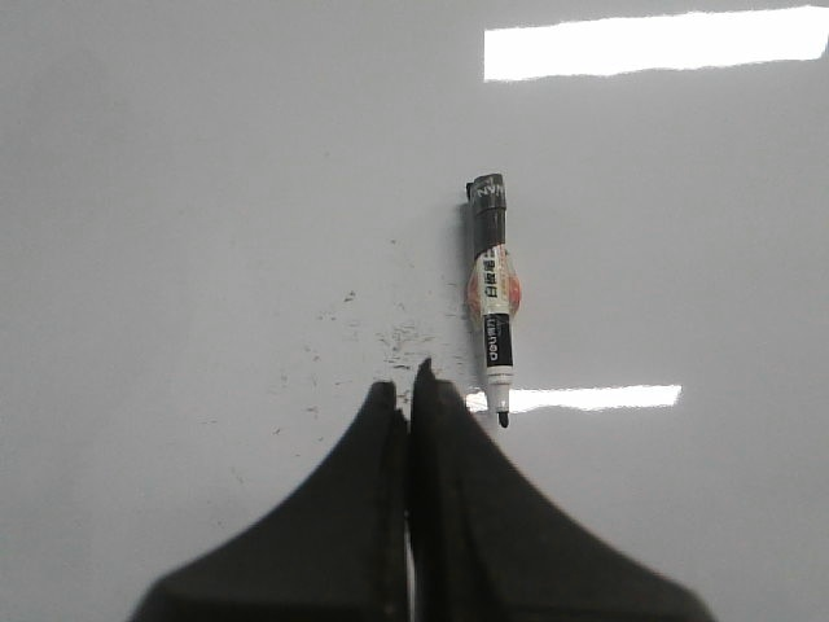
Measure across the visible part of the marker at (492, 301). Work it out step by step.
Real size ≈ 12.6 cm
Endpoints: (492, 174), (492, 411)
Apparent size = 411 - 174 = 237 px
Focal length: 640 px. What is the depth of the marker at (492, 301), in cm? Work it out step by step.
Depth = focal length × real size / apparent size = 640 × 12.6 / 237 = 34.0 cm
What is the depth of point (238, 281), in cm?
36.8
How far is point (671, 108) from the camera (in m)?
0.39
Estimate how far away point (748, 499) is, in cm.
33.6
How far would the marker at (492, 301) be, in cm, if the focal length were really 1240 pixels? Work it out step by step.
Depth = focal length × real size / apparent size = 1240 × 12.6 / 237 = 65.9 cm
